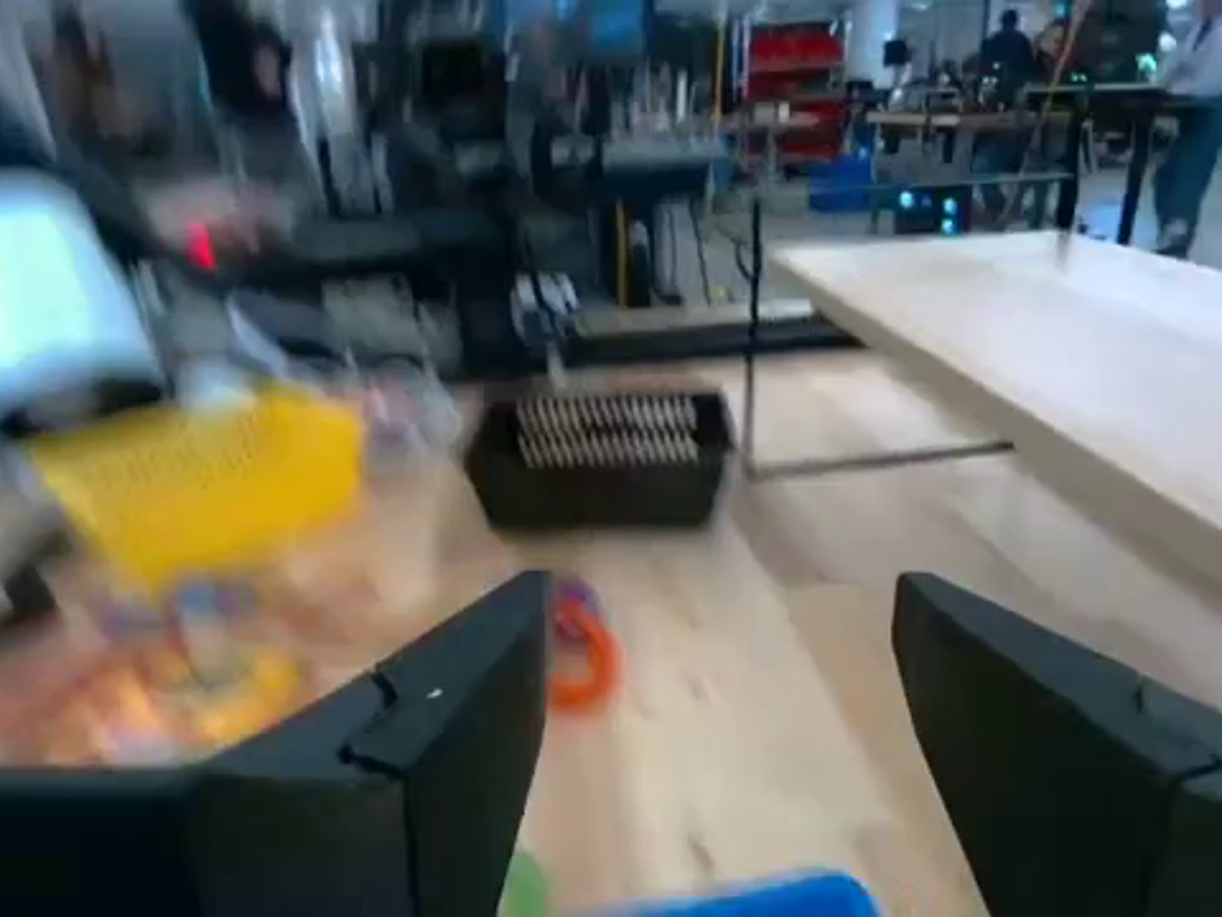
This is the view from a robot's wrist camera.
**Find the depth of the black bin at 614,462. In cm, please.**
The black bin at 614,462 sits about 45.6 centimetres away.

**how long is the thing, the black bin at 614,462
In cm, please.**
Roughly 14.4 centimetres at its longest.

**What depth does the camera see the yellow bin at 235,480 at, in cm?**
About 45.5 centimetres.

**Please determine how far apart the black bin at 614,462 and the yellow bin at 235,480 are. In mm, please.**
210 millimetres

